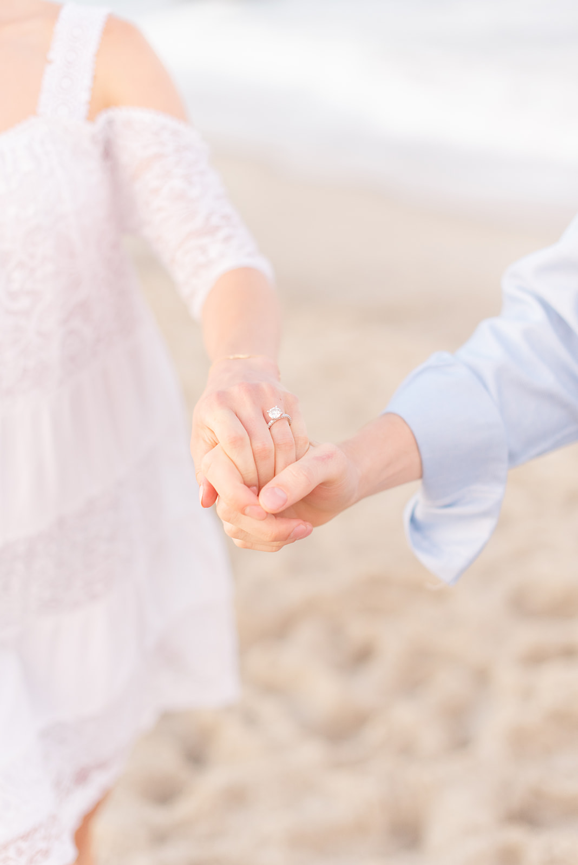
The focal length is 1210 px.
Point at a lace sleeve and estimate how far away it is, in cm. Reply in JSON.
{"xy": [176, 201], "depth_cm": 101.0}
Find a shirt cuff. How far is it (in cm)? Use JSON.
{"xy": [452, 465], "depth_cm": 93.8}
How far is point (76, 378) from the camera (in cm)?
105.3
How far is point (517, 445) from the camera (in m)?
0.948
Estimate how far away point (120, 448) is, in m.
1.117
